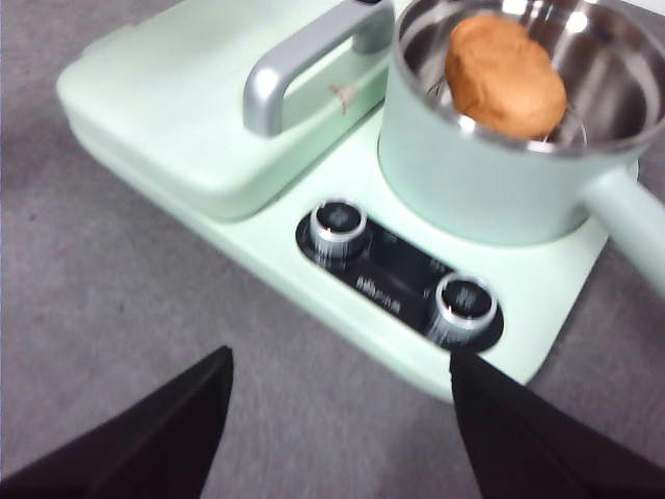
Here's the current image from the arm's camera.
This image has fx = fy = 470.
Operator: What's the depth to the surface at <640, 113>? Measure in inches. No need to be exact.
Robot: approximately 11 inches
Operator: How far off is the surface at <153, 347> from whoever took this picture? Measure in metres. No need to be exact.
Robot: approximately 0.30 metres
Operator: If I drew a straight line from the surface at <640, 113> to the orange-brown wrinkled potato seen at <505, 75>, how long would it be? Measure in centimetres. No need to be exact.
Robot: approximately 8 centimetres
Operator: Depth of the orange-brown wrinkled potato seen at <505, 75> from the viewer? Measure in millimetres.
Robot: approximately 266 millimetres
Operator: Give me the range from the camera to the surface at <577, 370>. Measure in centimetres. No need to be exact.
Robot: approximately 31 centimetres
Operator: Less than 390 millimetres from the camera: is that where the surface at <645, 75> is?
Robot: yes
